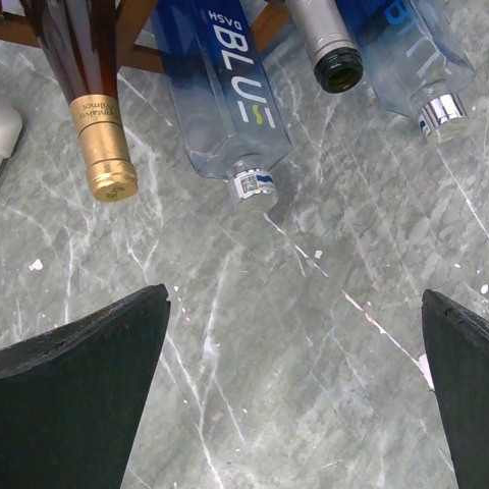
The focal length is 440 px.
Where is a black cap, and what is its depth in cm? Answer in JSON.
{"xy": [338, 70], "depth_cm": 25.3}
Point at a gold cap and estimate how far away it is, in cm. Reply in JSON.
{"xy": [95, 109], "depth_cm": 27.2}
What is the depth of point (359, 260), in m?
0.38
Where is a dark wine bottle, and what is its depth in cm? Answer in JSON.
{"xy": [70, 22], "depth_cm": 28.3}
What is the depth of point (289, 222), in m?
0.40
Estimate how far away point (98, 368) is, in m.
0.10
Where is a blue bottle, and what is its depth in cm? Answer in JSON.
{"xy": [419, 70], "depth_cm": 32.0}
